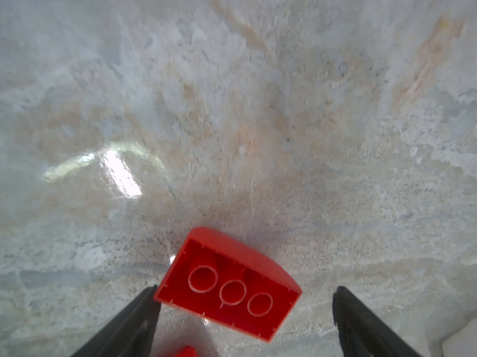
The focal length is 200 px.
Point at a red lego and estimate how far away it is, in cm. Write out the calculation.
Position in the image: (237, 281)
Edges: (174, 259), (285, 316)
Size in pixels = √((285 - 174)² + (316 - 259)²) = 125 px
True size ≈ 5.7 cm
Depth = focal length · true size / size in pixels = 200 · 5.7 / 125 = 9.1 cm
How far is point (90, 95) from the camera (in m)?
0.085
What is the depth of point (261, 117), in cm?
10.0
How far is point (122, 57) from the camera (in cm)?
8.4
